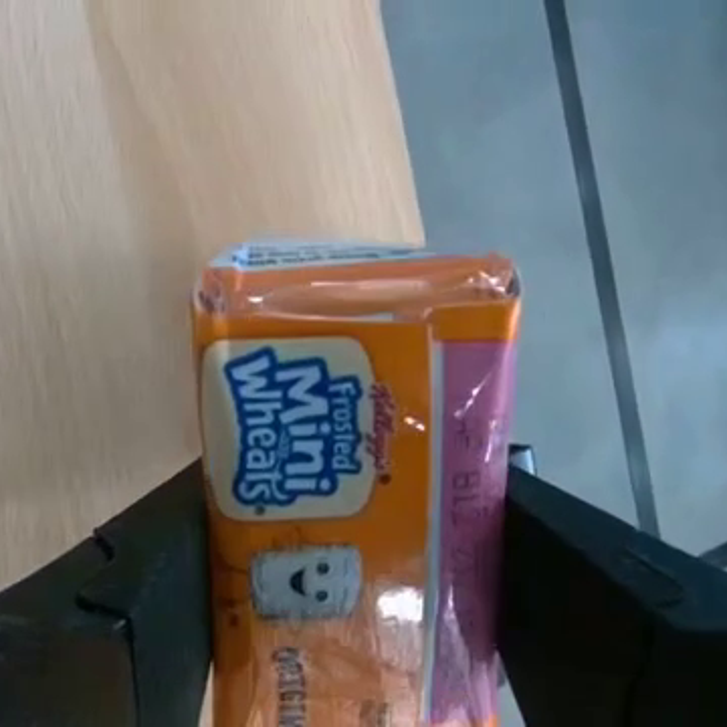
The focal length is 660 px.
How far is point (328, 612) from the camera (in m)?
0.081
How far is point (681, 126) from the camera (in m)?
1.855
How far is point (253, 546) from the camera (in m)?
0.080
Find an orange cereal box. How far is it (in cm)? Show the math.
Position in the image: (356, 336)
Opposite edges: (206, 484), (505, 484)
Size in the image = 505 - 206 = 299 px
Physical size ≈ 3.7 cm
Depth = focal length * physical size / size in the image = 660 * 3.7 / 299 = 8.2 cm
